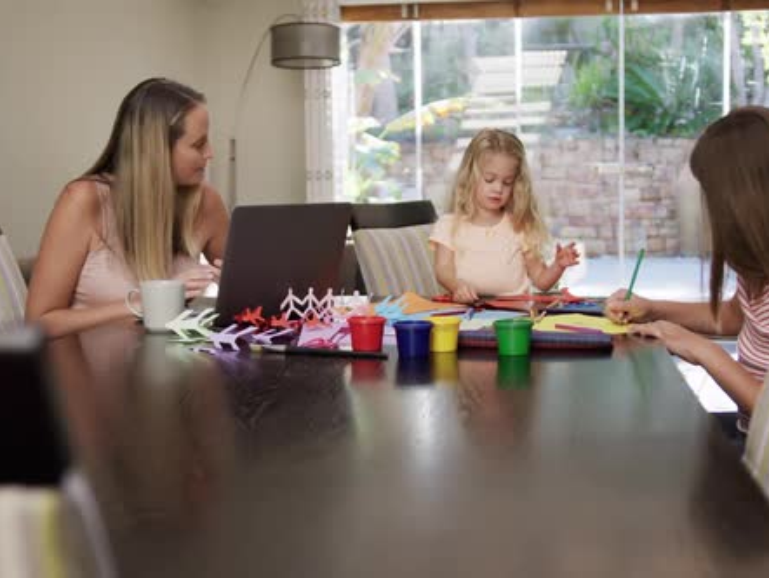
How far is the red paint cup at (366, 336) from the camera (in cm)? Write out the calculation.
Edge pixels: (367, 314), (367, 353)
Real size ≈ 6.4 cm
Apparent size = 353 - 314 = 39 px
Focal length ≈ 1090 px
Depth = focal length × real size / apparent size = 1090 × 6.4 / 39 = 178.9 cm
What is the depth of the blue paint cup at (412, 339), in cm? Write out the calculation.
Edge pixels: (412, 319), (412, 359)
Real size ≈ 6.2 cm
Apparent size = 359 - 319 = 40 px
Depth = focal length × real size / apparent size = 1090 × 6.2 / 40 = 168.9 cm
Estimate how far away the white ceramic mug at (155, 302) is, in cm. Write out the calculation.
Edge pixels: (126, 301), (184, 301)
Real size ≈ 11.2 cm
Apparent size = 184 - 126 = 58 px
Depth = focal length × real size / apparent size = 1090 × 11.2 / 58 = 210.5 cm
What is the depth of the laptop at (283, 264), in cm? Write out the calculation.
Edge pixels: (223, 264), (342, 264)
Real size ≈ 22.5 cm
Apparent size = 342 - 223 = 119 px
Depth = focal length × real size / apparent size = 1090 × 22.5 / 119 = 206.1 cm
